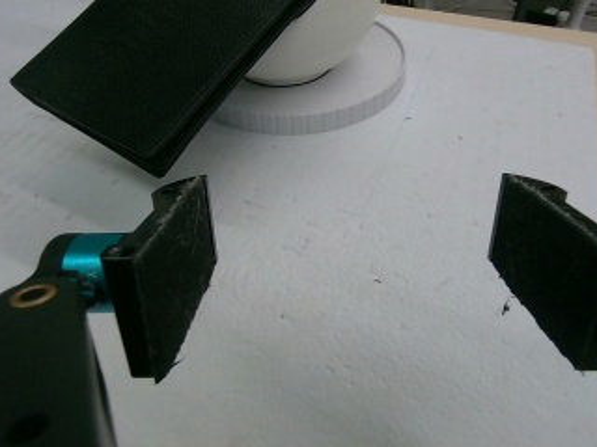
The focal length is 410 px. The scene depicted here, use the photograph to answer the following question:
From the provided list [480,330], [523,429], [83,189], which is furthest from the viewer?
[83,189]

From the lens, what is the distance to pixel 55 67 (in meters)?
0.204

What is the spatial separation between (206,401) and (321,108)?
0.610ft

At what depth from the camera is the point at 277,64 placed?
251 mm

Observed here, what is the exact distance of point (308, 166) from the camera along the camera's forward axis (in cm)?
24.8

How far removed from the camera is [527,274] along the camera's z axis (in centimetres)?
9.3

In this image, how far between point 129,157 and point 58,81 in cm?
5.6

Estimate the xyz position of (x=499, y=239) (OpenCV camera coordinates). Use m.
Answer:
(0.054, 0.004, 0.107)

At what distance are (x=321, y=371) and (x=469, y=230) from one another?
0.107 metres

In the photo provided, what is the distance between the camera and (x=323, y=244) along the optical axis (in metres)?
0.208

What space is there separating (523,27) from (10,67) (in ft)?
1.580

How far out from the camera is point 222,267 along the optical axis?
0.203 metres

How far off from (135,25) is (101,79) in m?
0.034

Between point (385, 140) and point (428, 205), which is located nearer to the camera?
point (428, 205)

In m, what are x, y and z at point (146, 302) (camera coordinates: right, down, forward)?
(-0.028, 0.015, 0.076)

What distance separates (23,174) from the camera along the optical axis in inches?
10.21

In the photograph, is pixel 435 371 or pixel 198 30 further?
pixel 198 30

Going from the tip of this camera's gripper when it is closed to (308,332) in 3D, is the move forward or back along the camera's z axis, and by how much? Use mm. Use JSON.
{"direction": "forward", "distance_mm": 65}

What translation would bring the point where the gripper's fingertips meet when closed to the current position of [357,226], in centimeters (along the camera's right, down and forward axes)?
(1.6, -0.5, 10.3)

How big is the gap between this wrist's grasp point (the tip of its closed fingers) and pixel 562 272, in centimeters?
5.0

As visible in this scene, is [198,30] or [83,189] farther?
[83,189]

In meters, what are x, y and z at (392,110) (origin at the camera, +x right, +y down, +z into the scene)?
(0.066, -0.079, 0.281)

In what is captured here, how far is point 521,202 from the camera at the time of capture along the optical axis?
0.095m

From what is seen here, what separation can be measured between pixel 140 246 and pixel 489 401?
0.471 feet

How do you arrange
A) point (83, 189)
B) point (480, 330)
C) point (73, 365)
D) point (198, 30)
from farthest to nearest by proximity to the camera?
point (83, 189)
point (198, 30)
point (480, 330)
point (73, 365)

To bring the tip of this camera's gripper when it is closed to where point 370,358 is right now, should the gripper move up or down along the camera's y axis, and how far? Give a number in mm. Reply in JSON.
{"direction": "down", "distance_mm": 50}

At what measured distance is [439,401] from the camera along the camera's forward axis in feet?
0.506
